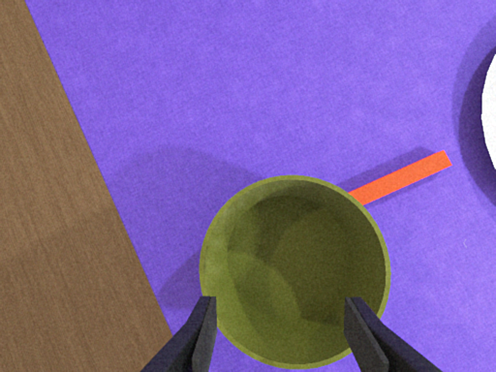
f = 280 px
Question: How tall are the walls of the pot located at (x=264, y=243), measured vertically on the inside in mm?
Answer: 58 millimetres

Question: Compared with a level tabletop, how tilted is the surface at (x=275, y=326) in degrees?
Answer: 81°

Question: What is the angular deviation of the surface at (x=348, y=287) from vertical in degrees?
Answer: 10°

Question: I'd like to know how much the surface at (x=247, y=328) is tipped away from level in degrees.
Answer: 83°

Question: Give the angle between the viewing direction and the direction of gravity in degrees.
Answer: 7°

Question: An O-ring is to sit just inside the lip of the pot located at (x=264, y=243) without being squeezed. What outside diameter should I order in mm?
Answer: 122 millimetres

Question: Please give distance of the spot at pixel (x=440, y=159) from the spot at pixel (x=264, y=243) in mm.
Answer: 169 millimetres

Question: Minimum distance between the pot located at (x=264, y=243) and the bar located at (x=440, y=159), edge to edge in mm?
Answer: 12 millimetres

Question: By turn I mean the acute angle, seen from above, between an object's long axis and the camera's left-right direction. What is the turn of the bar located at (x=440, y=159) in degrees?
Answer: 24°

